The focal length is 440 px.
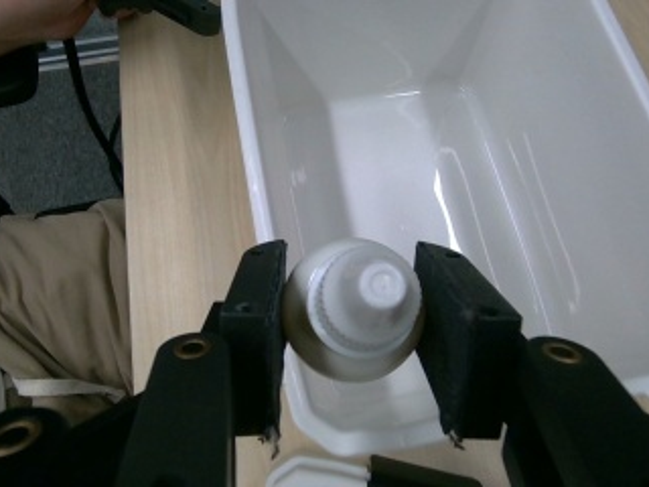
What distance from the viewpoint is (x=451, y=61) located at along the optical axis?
31.6cm

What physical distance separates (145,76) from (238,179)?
0.413 ft

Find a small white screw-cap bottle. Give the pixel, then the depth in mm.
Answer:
(355, 307), 82 mm

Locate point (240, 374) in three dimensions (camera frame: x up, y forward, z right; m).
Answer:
(-0.023, 0.075, -0.015)

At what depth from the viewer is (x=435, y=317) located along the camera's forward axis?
89mm

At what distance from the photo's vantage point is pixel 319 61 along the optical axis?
29.2 cm

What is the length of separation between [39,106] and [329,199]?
1150mm

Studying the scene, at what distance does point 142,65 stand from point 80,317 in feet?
0.728

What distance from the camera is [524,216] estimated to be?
1.006 feet

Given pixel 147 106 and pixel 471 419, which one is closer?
pixel 471 419

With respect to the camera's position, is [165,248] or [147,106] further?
[147,106]

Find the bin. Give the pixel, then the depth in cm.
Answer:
(443, 130), 33.3 cm

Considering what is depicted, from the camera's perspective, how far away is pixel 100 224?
40.0 cm

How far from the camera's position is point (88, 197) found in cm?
104.6

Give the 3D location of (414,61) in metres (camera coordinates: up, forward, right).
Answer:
(0.126, 0.309, 0.062)

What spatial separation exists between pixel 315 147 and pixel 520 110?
0.139 metres

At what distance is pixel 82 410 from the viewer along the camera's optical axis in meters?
0.361

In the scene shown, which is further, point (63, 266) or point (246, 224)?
point (63, 266)

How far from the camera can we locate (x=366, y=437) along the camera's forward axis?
150mm
